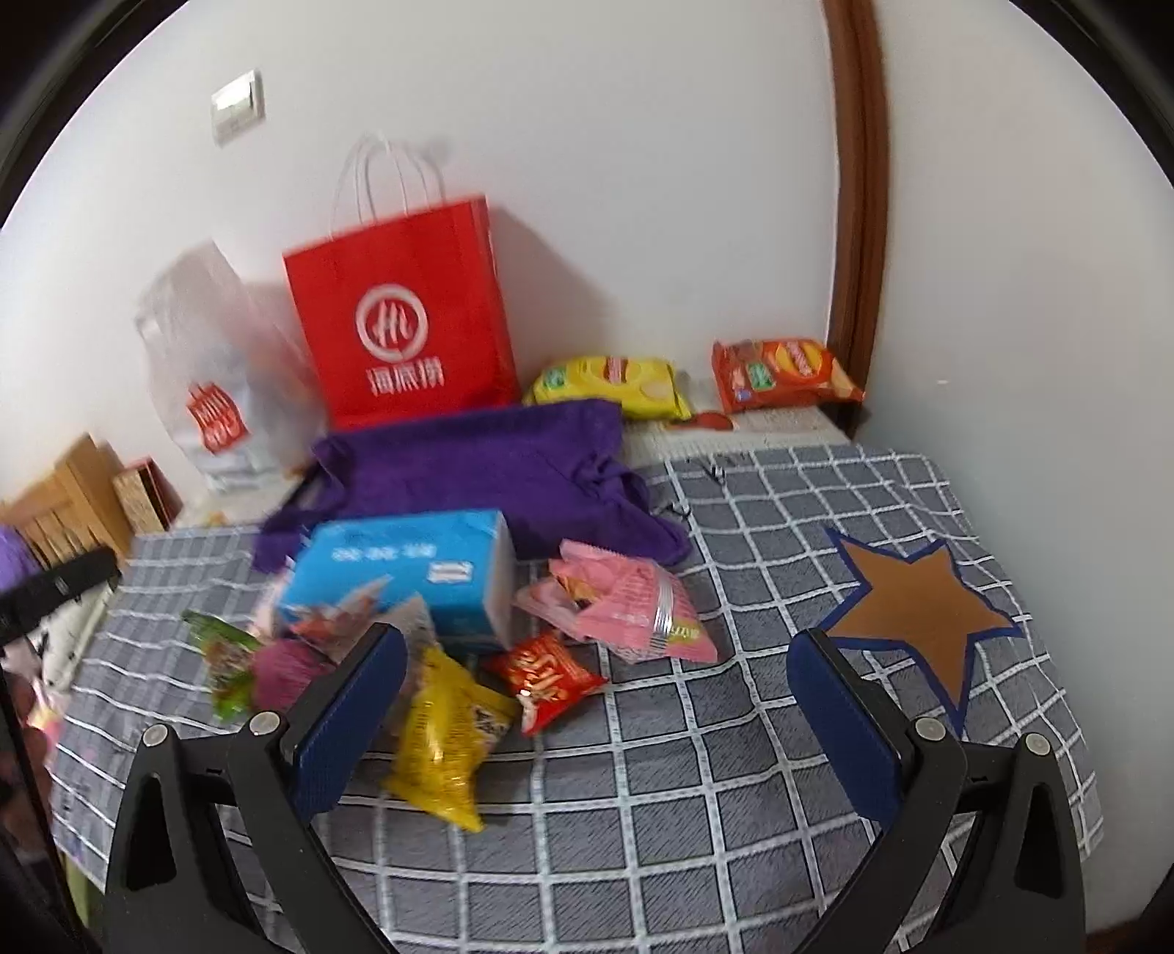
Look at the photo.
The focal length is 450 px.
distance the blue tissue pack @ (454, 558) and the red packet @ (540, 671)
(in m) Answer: My estimate is 0.09 m.
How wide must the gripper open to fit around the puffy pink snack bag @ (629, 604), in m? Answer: Looks like 0.05 m.
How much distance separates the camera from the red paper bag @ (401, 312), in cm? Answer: Estimated at 42 cm.
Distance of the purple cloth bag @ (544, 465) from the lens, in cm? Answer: The depth is 44 cm.
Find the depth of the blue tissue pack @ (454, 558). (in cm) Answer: Around 27 cm.
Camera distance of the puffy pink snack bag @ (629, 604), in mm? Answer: It's 245 mm away.
